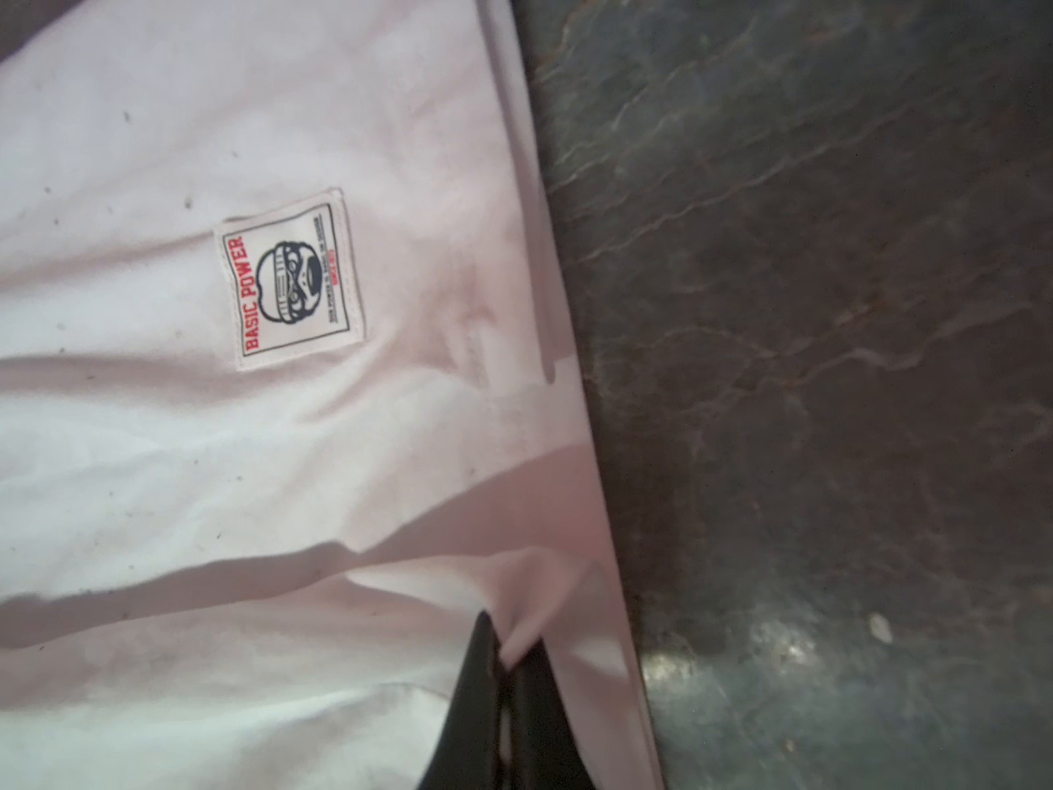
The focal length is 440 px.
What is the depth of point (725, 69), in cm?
9.9
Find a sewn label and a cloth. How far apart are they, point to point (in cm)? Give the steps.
Sewn label: at (288, 251), depth ≈ 11.7 cm
Cloth: at (191, 557), depth ≈ 12.8 cm
Difference across the image ≈ 8.6 cm
Depth difference = 12.8 - 11.7 = 1.1 cm
Total distance = √(difference across the image² + depth difference²) = √(8.6² + 1.1²) = 8.7 cm
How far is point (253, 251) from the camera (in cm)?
11.9
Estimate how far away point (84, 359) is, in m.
0.129
